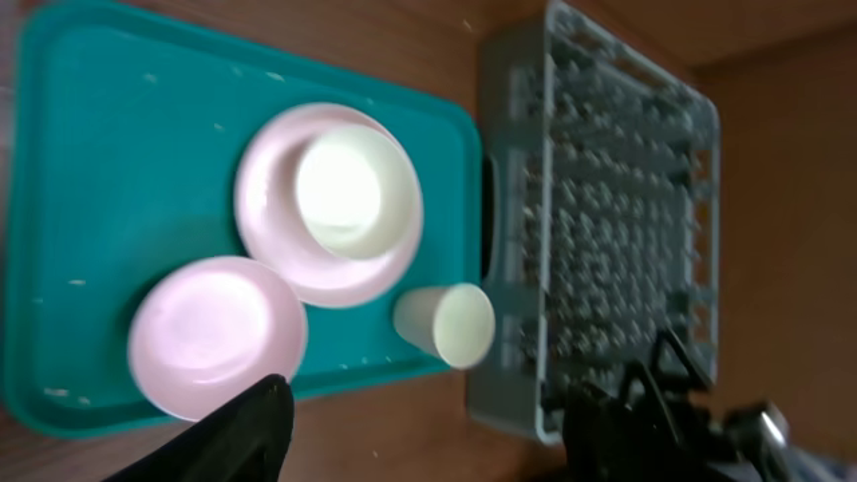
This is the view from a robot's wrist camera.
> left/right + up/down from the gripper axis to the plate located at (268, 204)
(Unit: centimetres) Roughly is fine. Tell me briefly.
Go 14 centimetres left and 6 centimetres down.
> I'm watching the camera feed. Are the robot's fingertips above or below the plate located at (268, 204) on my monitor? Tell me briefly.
In the image, the robot's fingertips are below the plate located at (268, 204).
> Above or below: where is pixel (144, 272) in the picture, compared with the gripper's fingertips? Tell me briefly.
Pixel (144, 272) appears above the gripper's fingertips in the picture.
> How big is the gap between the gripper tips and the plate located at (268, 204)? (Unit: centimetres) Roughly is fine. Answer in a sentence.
The gap from the gripper tips to the plate located at (268, 204) is around 32 centimetres.
